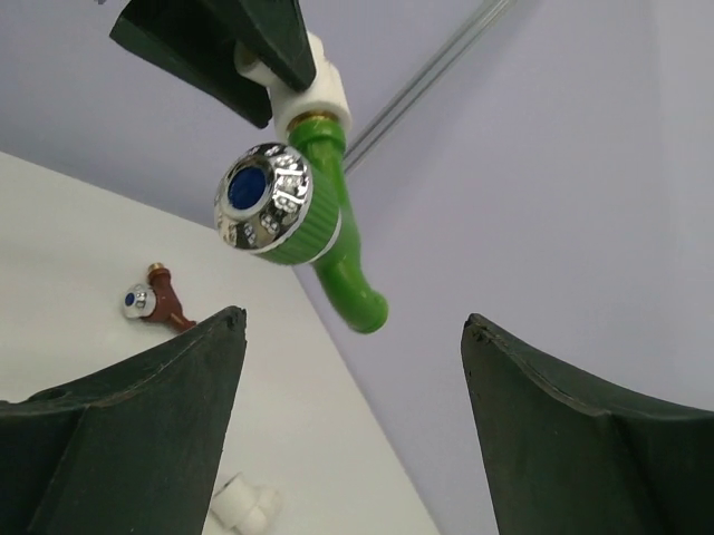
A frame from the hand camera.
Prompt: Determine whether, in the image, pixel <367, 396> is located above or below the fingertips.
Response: Pixel <367, 396> appears below the fingertips in the image.

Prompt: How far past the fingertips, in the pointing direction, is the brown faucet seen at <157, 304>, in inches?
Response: Estimated 7.6 in.

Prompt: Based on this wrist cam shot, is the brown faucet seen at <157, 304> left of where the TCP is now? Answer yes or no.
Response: Yes

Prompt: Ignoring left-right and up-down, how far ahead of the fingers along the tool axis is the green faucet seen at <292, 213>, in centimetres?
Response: 2.0 cm.

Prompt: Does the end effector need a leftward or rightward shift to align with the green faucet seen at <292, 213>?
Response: Left.

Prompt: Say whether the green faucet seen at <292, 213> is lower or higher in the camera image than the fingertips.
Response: In the camera image, the green faucet seen at <292, 213> appears higher than the fingertips.

